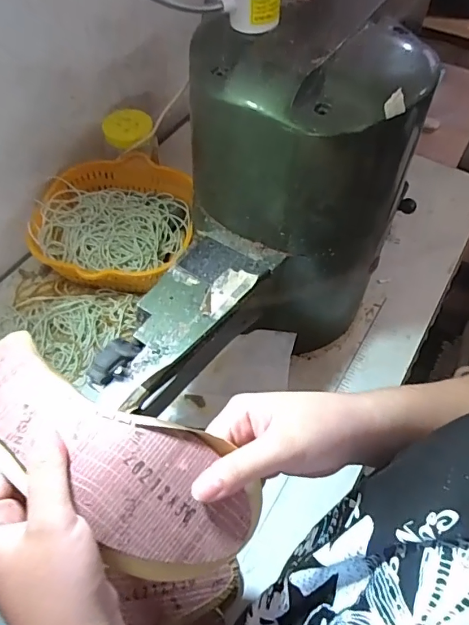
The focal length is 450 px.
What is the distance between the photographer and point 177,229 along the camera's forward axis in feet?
2.00

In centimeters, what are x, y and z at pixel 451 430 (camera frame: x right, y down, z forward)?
(12.5, 6.8, 25.8)

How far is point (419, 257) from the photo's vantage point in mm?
655

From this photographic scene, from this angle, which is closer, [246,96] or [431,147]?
[246,96]

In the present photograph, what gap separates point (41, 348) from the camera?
0.54m

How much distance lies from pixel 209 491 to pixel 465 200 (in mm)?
653

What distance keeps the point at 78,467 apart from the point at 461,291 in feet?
2.96

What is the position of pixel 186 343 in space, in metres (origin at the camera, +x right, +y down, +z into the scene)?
(-0.039, 0.025, 0.363)

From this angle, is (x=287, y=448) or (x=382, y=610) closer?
(x=382, y=610)

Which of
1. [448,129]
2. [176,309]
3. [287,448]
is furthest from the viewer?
[448,129]

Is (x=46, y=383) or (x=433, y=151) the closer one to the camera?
(x=46, y=383)

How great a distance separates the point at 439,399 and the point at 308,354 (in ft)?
0.78

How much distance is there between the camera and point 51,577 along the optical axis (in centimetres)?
22.6

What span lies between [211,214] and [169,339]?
0.14m

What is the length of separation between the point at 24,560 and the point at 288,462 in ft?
0.51

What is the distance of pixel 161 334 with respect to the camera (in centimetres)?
36.5

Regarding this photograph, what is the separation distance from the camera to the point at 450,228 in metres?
0.69

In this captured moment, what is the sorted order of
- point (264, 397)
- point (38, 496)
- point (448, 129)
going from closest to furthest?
point (38, 496) < point (264, 397) < point (448, 129)

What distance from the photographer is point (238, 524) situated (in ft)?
0.95

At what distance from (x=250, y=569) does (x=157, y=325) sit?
259mm

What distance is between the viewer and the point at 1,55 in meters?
0.50

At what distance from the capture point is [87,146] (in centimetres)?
65.4

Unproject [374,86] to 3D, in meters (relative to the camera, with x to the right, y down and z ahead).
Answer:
(0.102, -0.164, 0.327)
